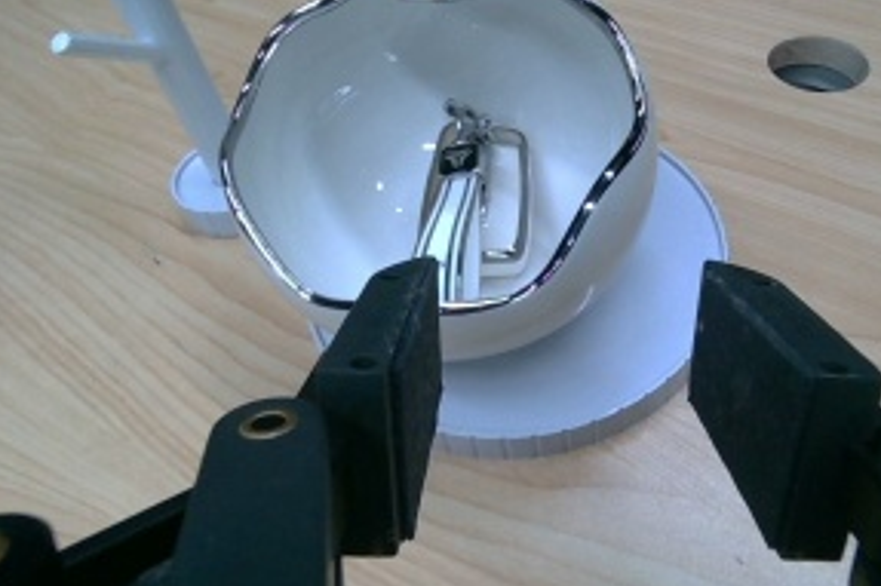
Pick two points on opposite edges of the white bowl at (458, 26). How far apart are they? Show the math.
Physical span ≈ 13.5 cm
Edges: (237, 100), (649, 198)
Apparent span = √((649 − 237)² + (198 − 100)²) = 423 px
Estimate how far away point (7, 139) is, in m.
0.372
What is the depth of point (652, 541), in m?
0.207
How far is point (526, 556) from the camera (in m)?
0.208
